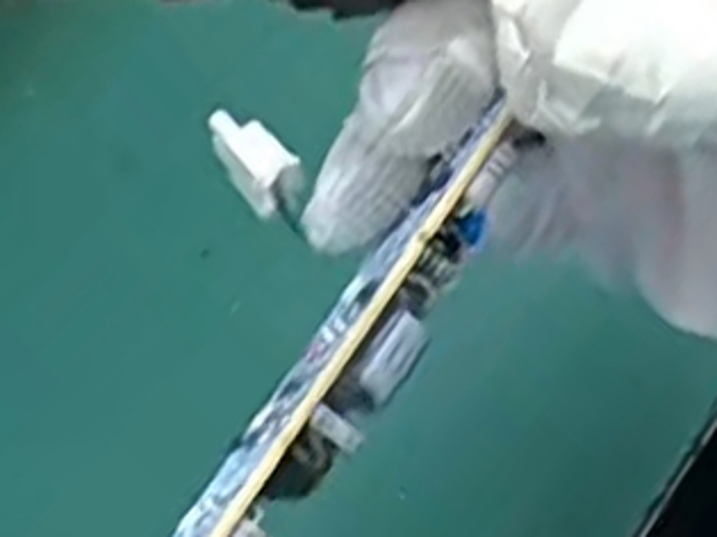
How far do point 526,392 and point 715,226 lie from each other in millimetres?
78

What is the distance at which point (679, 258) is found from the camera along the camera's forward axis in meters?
0.251

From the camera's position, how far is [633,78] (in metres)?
0.205

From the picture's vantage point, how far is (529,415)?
0.310m

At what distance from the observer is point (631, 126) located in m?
0.209

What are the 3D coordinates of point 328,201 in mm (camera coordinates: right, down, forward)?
(-4, -9, 213)

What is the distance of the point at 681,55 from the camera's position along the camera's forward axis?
20.6cm

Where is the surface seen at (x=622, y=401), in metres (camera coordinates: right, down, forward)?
(0.055, 0.028, 0.311)

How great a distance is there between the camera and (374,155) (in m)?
0.214

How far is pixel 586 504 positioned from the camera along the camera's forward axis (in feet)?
1.010

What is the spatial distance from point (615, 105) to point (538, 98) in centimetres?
1.1

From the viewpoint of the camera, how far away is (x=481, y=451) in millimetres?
308

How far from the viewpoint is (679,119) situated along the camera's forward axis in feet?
0.679

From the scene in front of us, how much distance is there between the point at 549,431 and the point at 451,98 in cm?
11.5

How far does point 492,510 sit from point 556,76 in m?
0.129

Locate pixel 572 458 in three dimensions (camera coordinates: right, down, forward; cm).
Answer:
(4.4, 3.9, 30.9)
